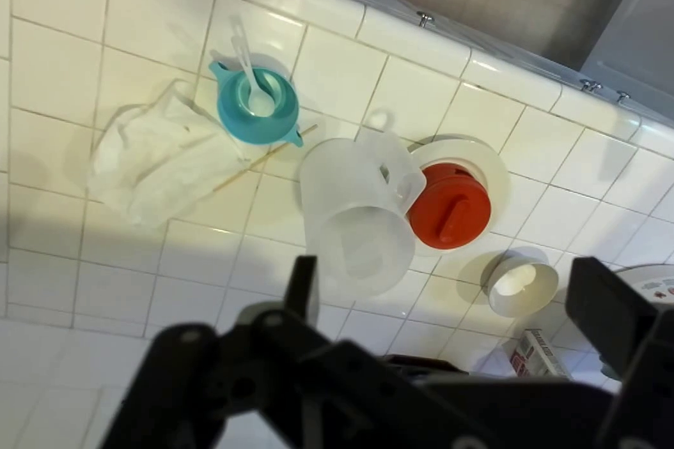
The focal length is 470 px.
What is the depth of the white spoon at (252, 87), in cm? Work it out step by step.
Physical size ≈ 9.9 cm
Opposite edges: (231, 41), (266, 116)
Size in the image = √((266 - 231)² + (116 - 41)²) = 83 px
Distance from the camera = focal length × physical size / size in the image = 470 × 9.9 / 83 = 56.1 cm
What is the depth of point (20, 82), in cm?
57.1
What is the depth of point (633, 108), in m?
0.756
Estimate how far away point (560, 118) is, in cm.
70.3
